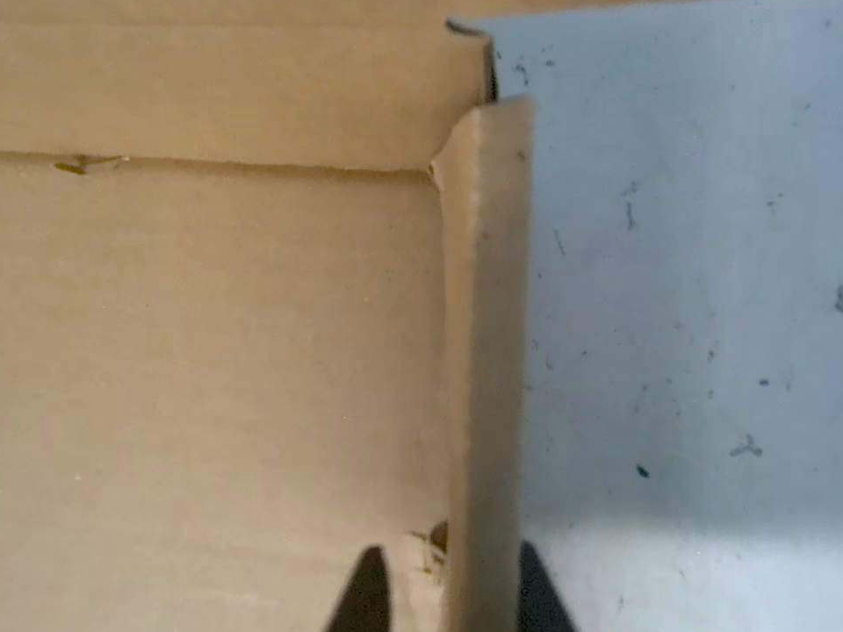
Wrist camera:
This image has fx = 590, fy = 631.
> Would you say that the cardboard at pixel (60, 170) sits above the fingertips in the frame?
Yes.
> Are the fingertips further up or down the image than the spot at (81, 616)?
The fingertips are further up in the image.
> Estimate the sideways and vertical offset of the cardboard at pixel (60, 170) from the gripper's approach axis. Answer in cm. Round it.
Move the gripper 9 centimetres to the left and 4 centimetres up.
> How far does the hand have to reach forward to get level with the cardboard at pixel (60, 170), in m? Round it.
Roughly 0.07 metres ahead of the tips.
